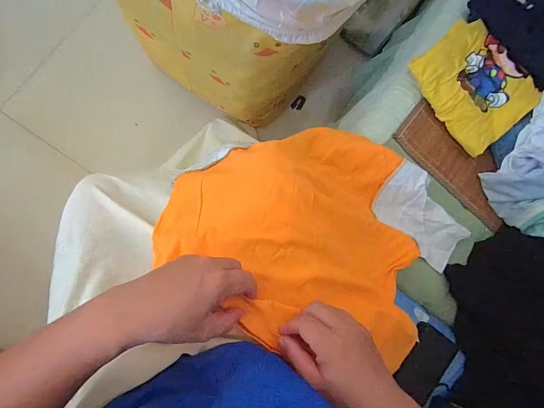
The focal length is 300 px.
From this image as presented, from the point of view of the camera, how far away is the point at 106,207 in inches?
16.57

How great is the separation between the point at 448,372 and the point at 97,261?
56.0 cm

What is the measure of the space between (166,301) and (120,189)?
262 mm

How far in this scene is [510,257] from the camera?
1.731 ft

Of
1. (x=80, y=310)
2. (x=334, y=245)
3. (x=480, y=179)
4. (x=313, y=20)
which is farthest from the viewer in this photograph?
(x=480, y=179)

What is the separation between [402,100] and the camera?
55.2 cm

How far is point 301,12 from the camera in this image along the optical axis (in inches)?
17.10

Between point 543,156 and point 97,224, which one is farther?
point 543,156

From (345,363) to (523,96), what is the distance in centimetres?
60.0

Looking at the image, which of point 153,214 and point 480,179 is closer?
point 153,214

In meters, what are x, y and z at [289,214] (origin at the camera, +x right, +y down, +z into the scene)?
(0.022, 0.014, 0.381)

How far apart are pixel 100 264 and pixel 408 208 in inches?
19.10

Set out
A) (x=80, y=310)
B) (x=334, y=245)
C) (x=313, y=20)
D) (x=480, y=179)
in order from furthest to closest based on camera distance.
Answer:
(x=480, y=179) > (x=313, y=20) > (x=334, y=245) > (x=80, y=310)

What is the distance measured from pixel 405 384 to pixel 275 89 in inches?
25.15

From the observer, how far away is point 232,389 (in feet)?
0.92

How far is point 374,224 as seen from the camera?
1.489ft

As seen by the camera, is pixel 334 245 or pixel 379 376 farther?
pixel 334 245

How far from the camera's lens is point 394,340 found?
0.40 metres

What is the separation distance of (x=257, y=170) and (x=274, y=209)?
0.06 metres

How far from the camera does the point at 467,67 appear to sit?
56.1 centimetres

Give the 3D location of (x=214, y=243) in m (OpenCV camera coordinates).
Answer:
(-0.075, 0.051, 0.382)

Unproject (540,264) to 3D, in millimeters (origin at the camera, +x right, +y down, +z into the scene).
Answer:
(454, 102, 502)

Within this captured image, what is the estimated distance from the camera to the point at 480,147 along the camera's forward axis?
0.55m
